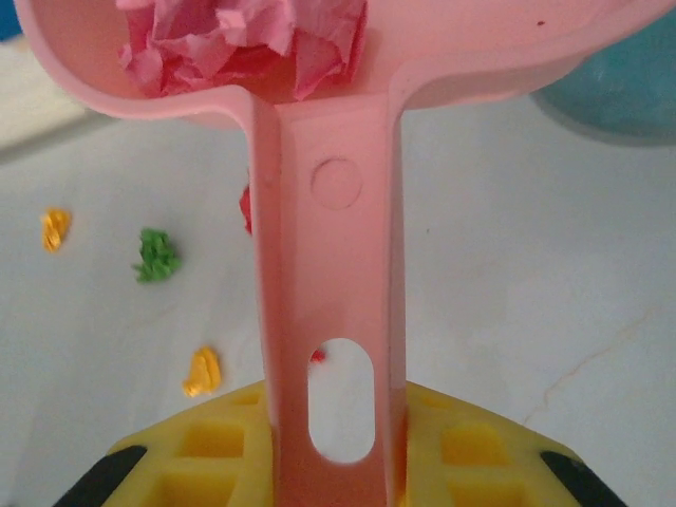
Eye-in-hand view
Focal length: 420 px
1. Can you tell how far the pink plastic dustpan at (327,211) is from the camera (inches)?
3
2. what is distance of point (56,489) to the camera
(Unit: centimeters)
47
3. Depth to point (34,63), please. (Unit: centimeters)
51
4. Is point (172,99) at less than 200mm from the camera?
yes
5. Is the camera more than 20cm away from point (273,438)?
no
